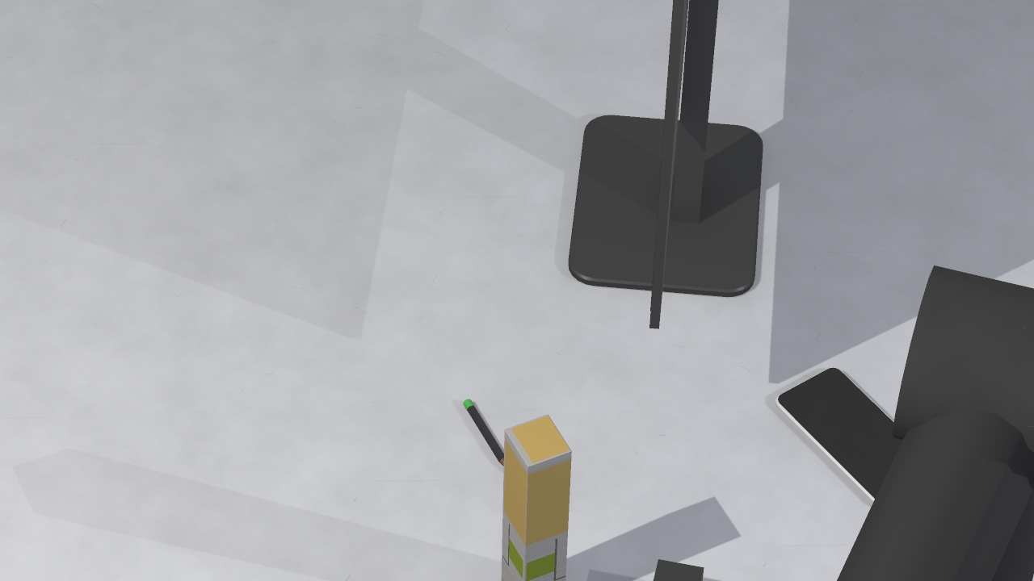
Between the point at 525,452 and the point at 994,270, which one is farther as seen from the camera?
the point at 994,270

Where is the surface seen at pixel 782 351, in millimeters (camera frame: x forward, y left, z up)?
(2593, -236, -54)

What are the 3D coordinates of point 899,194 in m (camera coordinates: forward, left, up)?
(2.731, -0.358, 0.089)

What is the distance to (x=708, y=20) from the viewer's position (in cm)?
250.7

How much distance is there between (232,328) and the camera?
260.1 cm

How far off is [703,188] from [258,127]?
428mm

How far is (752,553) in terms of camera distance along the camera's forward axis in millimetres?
2437

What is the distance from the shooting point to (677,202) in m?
2.669

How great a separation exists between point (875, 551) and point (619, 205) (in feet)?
3.446

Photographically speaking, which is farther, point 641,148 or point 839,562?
point 641,148

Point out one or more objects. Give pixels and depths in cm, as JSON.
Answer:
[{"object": "monitor", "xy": [699, 191], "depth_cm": 265.7}]

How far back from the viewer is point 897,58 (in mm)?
2861

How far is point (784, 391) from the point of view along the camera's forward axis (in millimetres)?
2550

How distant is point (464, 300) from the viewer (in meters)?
2.629

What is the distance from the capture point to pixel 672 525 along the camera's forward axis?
245.5 centimetres

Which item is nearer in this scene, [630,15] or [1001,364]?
[1001,364]

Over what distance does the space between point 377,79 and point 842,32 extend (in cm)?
46.2

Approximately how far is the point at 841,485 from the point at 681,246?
0.984 feet
